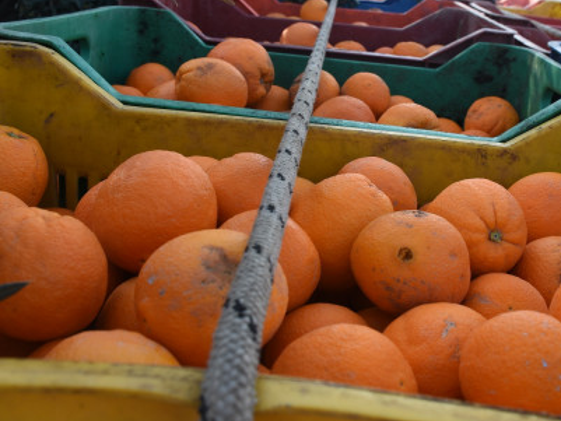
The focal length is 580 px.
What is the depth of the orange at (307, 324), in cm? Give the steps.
Edge pixels: (262, 362), (361, 317)
True size ≈ 6.9 cm
Size in the image = √((361 - 262)² + (362 - 317)²) = 109 px
Depth = focal length · true size / size in the image = 580 · 6.9 / 109 = 36.7 cm
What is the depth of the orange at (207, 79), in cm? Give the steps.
Edge pixels: (175, 77), (248, 86)
True size ≈ 8.0 cm
Size in the image = √((248 - 175)² + (86 - 77)²) = 74 px
Depth = focal length · true size / size in the image = 580 · 8.0 / 74 = 62.7 cm
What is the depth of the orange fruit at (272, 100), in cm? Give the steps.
Edge pixels: (252, 107), (290, 107)
True size ≈ 4.9 cm
Size in the image = 290 - 252 = 38 px
Depth = focal length · true size / size in the image = 580 · 4.9 / 38 = 74.8 cm
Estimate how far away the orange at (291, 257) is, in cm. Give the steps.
Edge pixels: (236, 214), (307, 301)
True size ≈ 7.3 cm
Size in the image = √((307 - 236)² + (301 - 214)²) = 112 px
Depth = focal length · true size / size in the image = 580 · 7.3 / 112 = 37.8 cm
